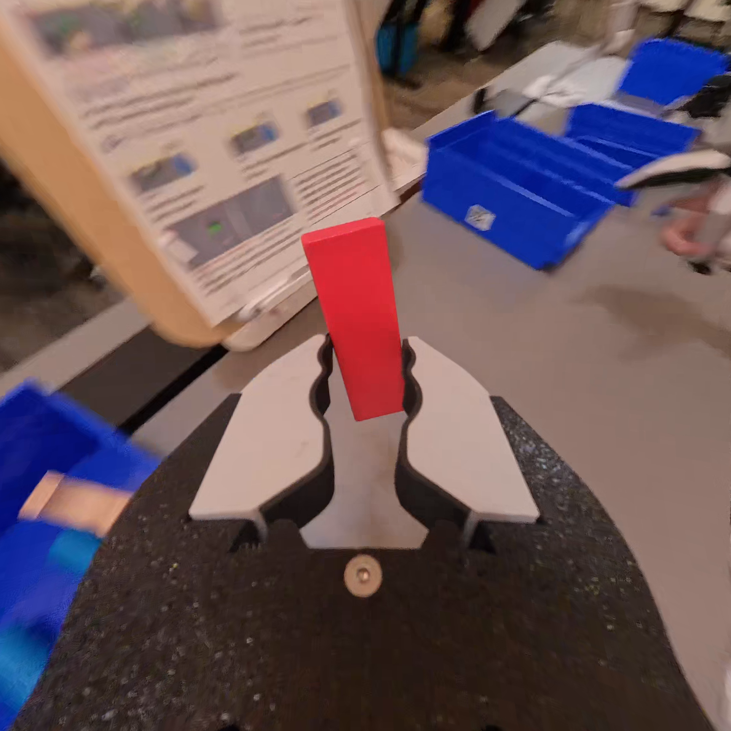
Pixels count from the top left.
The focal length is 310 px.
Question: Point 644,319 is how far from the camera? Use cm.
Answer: Estimated at 47.8 centimetres.

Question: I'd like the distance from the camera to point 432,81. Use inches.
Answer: Estimated at 111.0 inches.

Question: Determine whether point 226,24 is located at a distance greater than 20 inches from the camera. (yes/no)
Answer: no

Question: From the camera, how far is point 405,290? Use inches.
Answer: Looks like 18.8 inches.

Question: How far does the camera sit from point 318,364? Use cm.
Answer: Roughly 10.7 centimetres.

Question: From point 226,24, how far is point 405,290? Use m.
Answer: I'd say 0.329 metres.

